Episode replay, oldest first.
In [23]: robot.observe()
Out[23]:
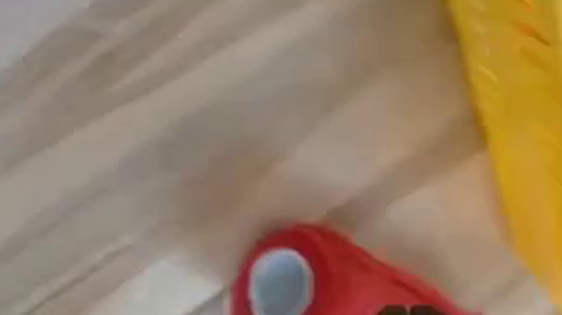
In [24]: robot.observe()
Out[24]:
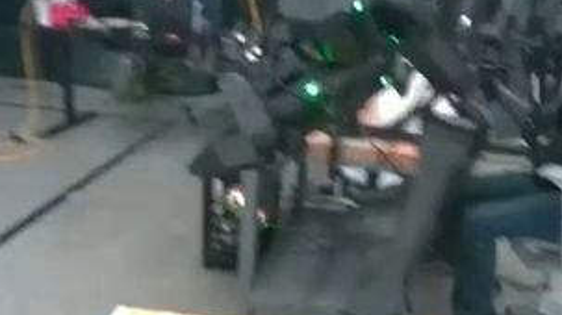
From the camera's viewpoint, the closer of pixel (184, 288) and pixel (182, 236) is pixel (184, 288).
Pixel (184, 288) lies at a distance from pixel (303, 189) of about 0.824 m.
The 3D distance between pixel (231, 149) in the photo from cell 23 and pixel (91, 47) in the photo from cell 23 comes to 0.038 m.
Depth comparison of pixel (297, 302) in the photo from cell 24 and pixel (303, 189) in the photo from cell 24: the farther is pixel (303, 189) in the photo from cell 24.
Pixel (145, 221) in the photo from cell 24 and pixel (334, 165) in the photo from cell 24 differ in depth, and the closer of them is pixel (334, 165) in the photo from cell 24.
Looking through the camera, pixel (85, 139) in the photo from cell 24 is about 4.251 m away.
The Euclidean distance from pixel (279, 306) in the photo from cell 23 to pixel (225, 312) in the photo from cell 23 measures 0.017 m.
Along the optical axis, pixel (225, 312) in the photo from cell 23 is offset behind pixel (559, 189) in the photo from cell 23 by 0.025 m.
